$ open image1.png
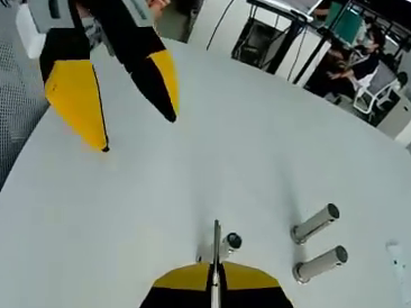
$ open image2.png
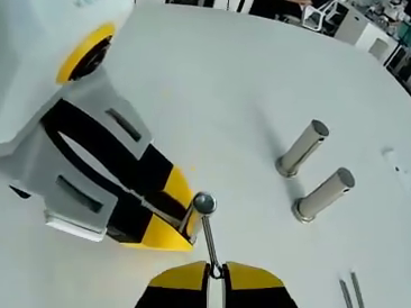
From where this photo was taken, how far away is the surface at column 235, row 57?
roughly 13.8 inches

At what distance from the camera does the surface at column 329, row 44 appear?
roughly 23.1 inches

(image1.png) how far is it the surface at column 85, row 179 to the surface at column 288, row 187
roughly 10.2 inches

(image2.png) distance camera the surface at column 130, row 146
roughly 5.2 inches

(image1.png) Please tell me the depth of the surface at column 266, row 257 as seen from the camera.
roughly 9.1 inches

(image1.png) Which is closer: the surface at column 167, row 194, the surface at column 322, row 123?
the surface at column 167, row 194

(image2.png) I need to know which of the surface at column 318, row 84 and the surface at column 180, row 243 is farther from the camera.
the surface at column 318, row 84

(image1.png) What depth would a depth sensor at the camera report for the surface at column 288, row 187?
roughly 12.5 inches

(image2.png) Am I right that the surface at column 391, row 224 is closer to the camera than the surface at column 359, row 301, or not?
no

